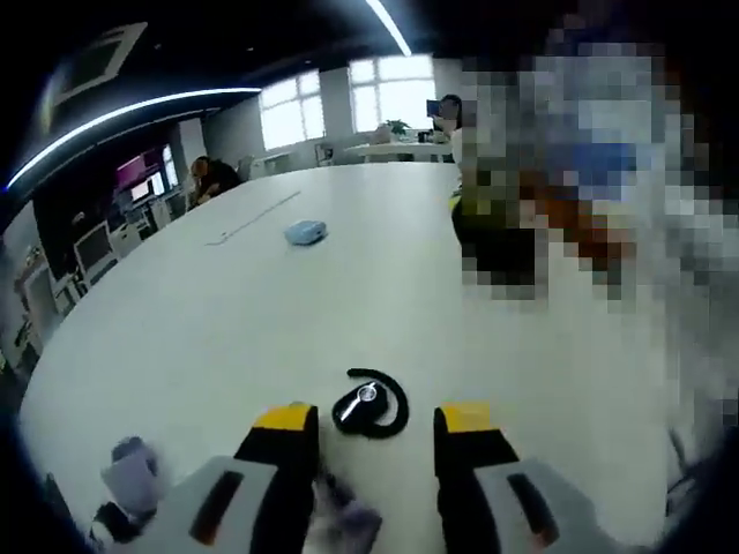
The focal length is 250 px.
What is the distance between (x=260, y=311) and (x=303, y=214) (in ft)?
0.855

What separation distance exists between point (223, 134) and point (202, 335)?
619.9cm

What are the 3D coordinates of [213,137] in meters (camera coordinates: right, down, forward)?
(-3.842, -3.676, 3.951)

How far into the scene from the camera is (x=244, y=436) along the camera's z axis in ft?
0.371

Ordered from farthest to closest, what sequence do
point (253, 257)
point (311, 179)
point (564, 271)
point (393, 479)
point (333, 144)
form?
point (333, 144) > point (311, 179) > point (253, 257) > point (564, 271) > point (393, 479)

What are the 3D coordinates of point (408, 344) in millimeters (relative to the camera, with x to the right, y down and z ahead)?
(23, 36, 164)

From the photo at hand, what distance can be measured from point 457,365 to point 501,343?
0.039m

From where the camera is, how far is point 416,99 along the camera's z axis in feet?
10.374

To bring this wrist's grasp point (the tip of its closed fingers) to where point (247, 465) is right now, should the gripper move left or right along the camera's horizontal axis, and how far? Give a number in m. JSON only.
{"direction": "left", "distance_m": 0.037}

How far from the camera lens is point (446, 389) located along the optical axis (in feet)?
0.436

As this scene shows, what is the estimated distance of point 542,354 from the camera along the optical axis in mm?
139

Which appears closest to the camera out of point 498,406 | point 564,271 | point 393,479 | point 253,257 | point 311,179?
point 393,479

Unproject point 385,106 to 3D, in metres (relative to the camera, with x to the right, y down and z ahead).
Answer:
(0.178, -3.228, 3.332)

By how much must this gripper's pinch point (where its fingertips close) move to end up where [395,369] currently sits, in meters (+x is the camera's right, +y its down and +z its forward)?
(0.016, -0.002, 0.024)

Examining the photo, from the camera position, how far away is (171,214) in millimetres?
3352

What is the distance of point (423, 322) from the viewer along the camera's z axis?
17.9 centimetres

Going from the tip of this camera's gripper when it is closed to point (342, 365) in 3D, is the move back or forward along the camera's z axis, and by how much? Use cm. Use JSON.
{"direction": "forward", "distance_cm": 3.1}

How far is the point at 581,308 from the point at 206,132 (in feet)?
22.586

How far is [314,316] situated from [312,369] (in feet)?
0.174

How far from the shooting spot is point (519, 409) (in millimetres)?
113

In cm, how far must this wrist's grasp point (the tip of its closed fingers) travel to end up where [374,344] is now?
4.5

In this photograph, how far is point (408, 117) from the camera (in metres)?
3.370

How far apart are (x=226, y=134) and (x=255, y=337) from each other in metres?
6.149

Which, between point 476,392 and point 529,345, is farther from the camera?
point 529,345

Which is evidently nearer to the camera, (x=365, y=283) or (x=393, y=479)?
(x=393, y=479)

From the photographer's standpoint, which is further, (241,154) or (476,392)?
(241,154)

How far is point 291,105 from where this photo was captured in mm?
3500
